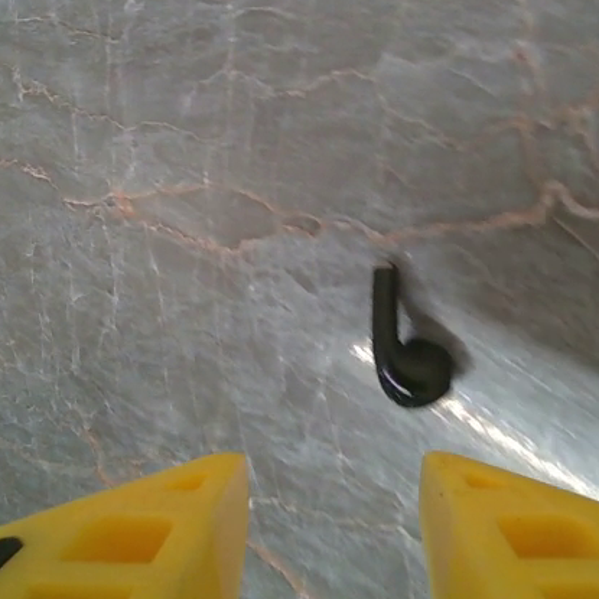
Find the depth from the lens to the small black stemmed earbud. About 4.9 in
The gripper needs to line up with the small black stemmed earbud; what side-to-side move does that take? 0.7 in to the right
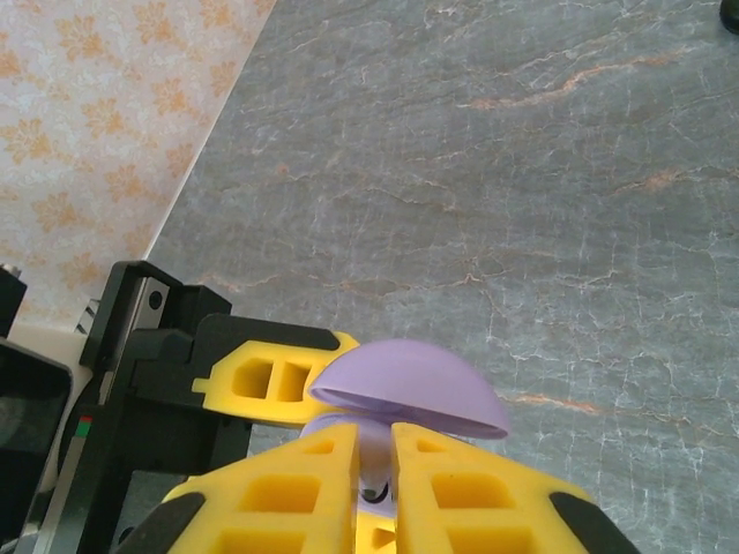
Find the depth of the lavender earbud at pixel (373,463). About 3.9 in
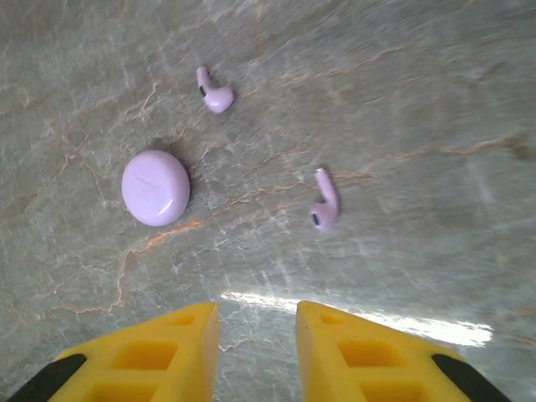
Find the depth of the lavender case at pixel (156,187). About 8.5 in
